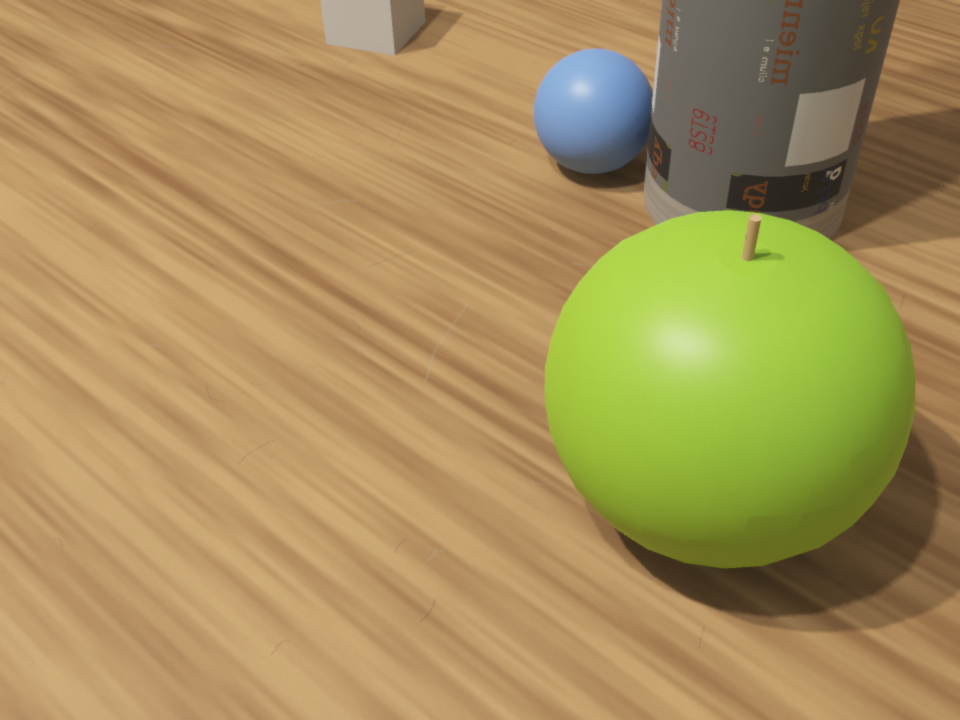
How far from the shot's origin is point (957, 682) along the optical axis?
0.23 metres

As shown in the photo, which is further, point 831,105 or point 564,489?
point 831,105

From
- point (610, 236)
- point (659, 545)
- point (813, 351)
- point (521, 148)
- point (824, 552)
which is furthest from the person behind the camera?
point (521, 148)

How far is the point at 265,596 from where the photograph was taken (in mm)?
250

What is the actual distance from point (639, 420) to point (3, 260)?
242 mm

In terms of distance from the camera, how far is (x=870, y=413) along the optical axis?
0.21 metres

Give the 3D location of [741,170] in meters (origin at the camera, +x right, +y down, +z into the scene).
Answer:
(0.080, -0.058, 0.315)

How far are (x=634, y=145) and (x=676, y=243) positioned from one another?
0.462 feet

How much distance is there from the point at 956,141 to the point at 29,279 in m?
0.33

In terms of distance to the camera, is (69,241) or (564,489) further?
(69,241)

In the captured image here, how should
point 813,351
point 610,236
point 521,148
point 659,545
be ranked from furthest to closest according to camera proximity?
point 521,148 → point 610,236 → point 659,545 → point 813,351

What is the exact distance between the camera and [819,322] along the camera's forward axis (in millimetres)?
207

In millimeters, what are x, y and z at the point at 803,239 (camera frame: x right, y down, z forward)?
(70, -26, 224)

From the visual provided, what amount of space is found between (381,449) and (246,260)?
9.9 centimetres

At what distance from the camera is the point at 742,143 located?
0.31 m

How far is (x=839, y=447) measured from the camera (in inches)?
8.10

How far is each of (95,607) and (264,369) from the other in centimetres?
8.6

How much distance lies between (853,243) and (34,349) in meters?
0.26

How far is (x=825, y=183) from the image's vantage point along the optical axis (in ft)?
1.05

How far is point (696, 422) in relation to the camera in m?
0.20

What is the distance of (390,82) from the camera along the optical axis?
0.43 m

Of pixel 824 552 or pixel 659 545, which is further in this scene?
pixel 824 552

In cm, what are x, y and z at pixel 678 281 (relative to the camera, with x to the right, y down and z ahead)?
(4.1, -1.6, 21.5)
